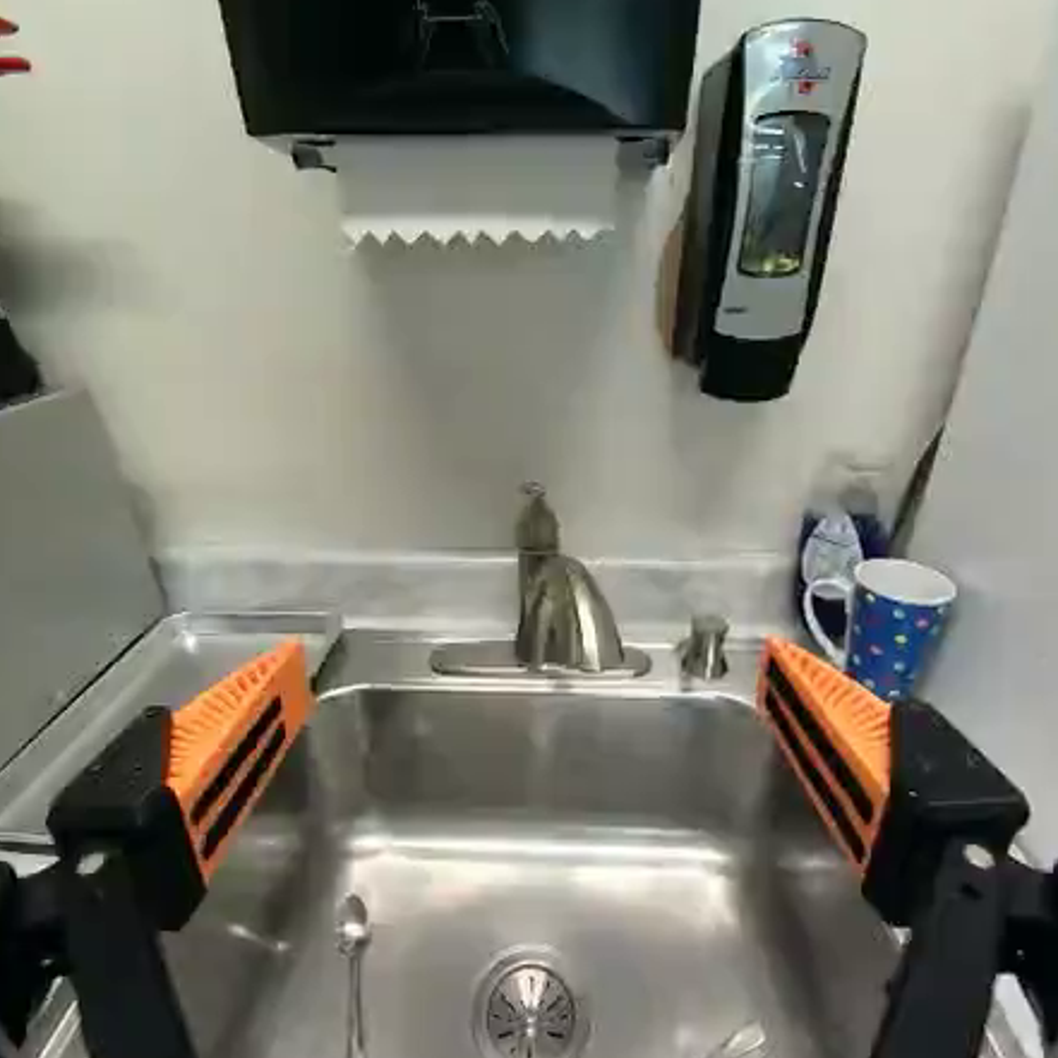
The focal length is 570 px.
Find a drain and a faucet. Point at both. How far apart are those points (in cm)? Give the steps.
Drain: at (531, 1016), depth ≈ 55.2 cm
Faucet: at (567, 615), depth ≈ 44.8 cm
Difference across the image ≈ 40.6 cm
Depth difference = 55.2 - 44.8 = 10.4 cm
Distance = √(difference across the image² + depth difference²) = √(40.6² + 10.4²) = 41.9 cm
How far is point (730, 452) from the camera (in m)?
0.677
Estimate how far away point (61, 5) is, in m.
0.515
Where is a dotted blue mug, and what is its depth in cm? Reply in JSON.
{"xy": [903, 624], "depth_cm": 55.1}
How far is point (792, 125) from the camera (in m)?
0.456
